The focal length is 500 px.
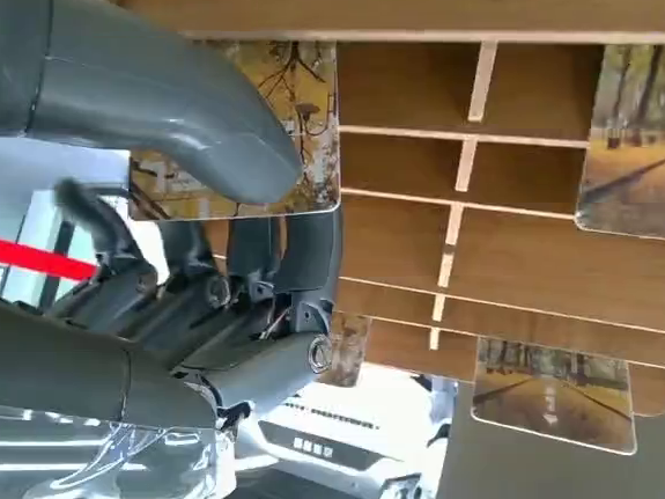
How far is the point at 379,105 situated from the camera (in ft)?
0.49

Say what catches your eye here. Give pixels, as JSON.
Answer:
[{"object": "tree-picture card", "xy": [310, 90]}, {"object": "tray", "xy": [536, 241]}]

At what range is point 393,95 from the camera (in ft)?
0.50

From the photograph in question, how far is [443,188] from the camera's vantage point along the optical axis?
0.558 ft

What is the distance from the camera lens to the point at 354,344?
0.741 ft

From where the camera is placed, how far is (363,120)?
0.489ft
